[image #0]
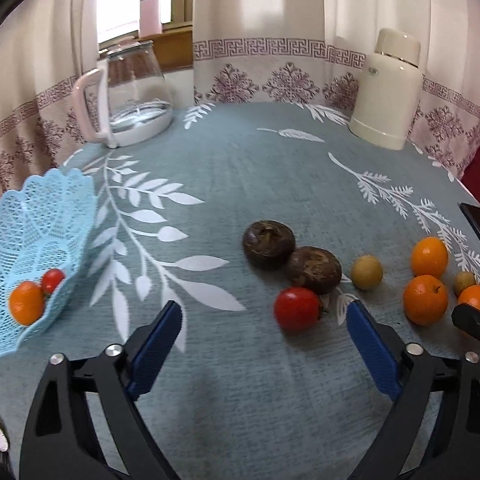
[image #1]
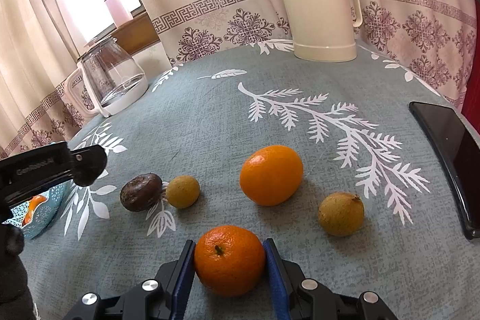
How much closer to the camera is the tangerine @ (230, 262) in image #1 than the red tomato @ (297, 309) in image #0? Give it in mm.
33 millimeters
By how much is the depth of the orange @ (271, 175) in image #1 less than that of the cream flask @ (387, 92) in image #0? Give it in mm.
165 millimeters
